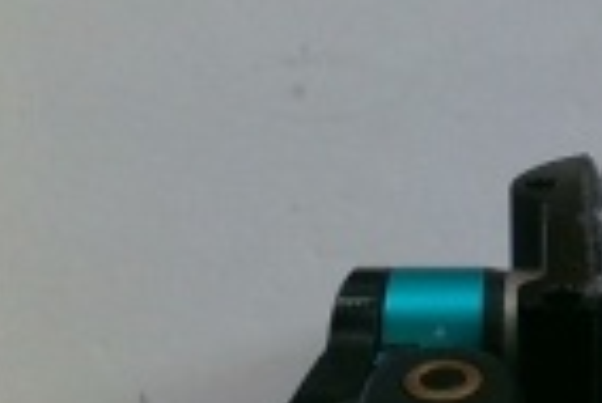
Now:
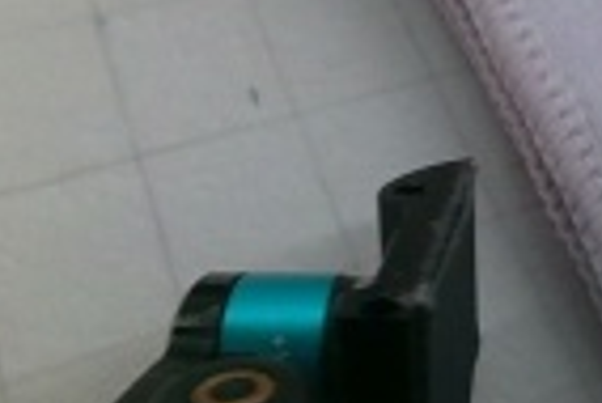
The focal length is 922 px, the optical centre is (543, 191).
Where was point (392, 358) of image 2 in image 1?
on the gripper
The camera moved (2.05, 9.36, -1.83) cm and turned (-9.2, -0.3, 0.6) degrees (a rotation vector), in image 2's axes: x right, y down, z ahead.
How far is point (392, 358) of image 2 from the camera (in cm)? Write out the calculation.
In image 1: it moves with the camera, so can't triangulate
Depth by eye ≈ 6.8 cm
